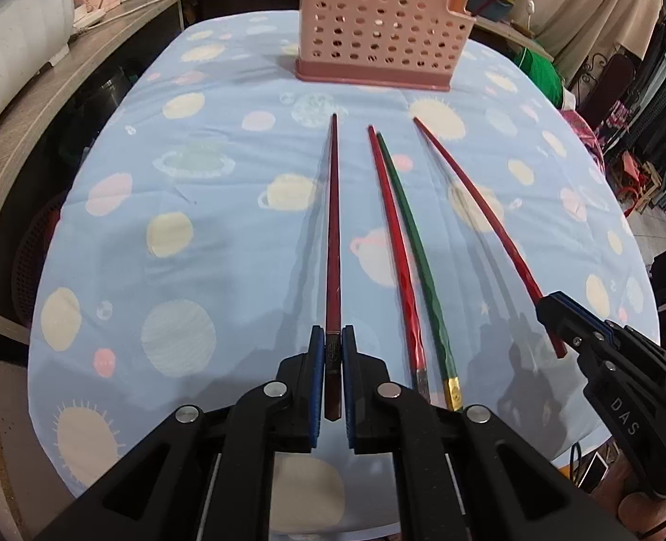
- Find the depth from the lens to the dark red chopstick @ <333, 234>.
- 18 centimeters
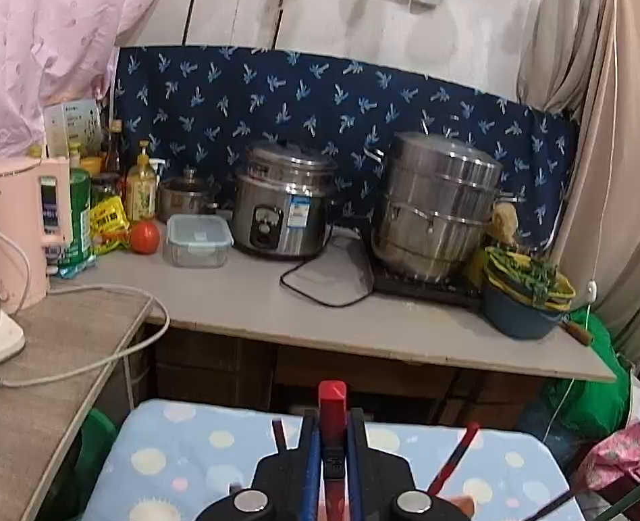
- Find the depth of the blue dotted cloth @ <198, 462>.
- 48 centimeters
